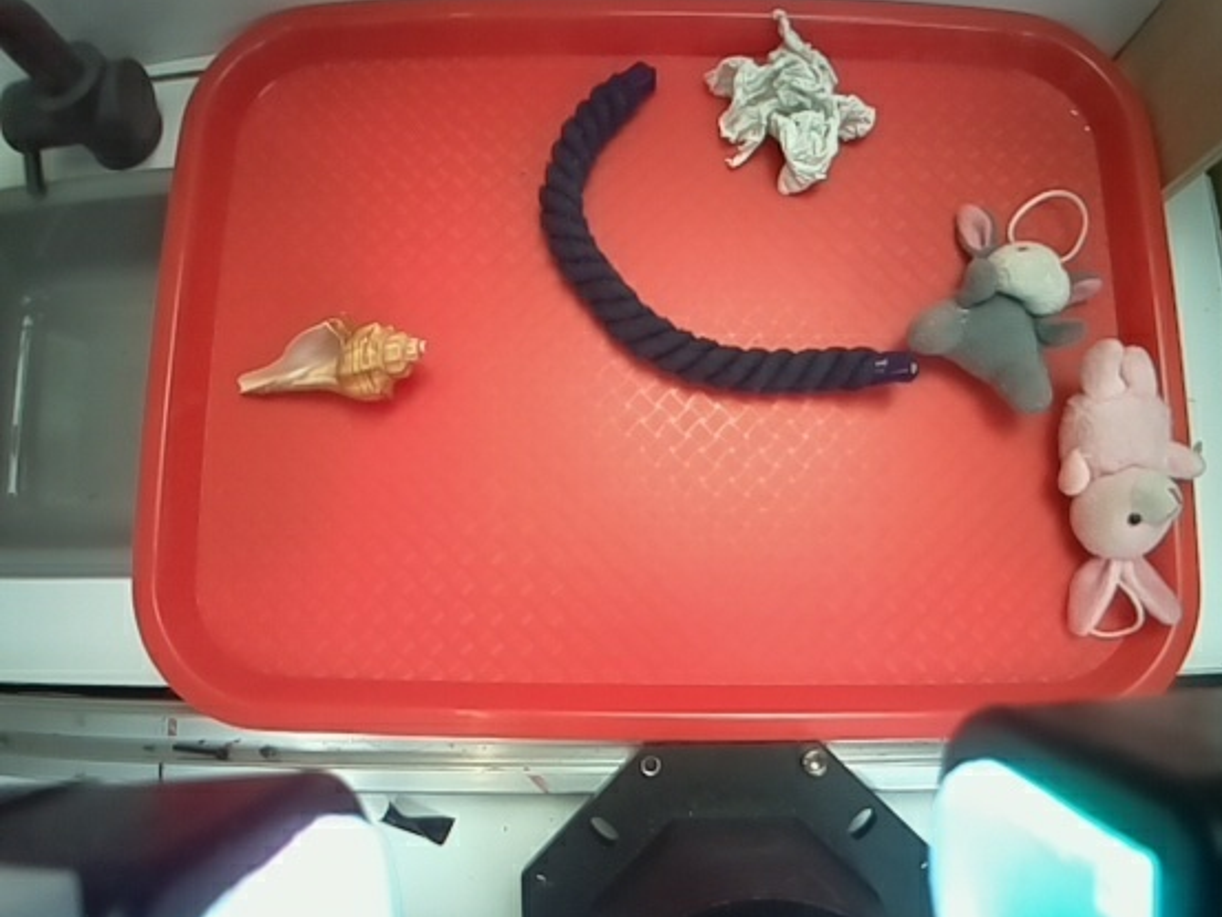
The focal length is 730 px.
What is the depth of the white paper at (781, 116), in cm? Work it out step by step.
True span ≈ 6.6 cm
Edges: (727, 58), (830, 168)
Apparent span = √((830 - 727)² + (168 - 58)²) = 151 px
Distance = focal length · true span / apparent span = 730 · 6.6 / 151 = 31.9 cm
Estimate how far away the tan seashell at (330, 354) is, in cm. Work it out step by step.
True span ≈ 2.9 cm
Edges: (328, 392), (333, 319)
Apparent span = √((333 - 328)² + (392 - 319)²) = 73 px
Distance = focal length · true span / apparent span = 730 · 2.9 / 73 = 29.0 cm
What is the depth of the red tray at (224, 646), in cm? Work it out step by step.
True span ≈ 42.0 cm
Edges: (151, 367), (1178, 367)
Apparent span = 1178 - 151 = 1027 px
Distance = focal length · true span / apparent span = 730 · 42.0 / 1027 = 29.9 cm
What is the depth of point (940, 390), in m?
0.30
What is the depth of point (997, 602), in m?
0.29
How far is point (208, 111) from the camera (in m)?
0.30
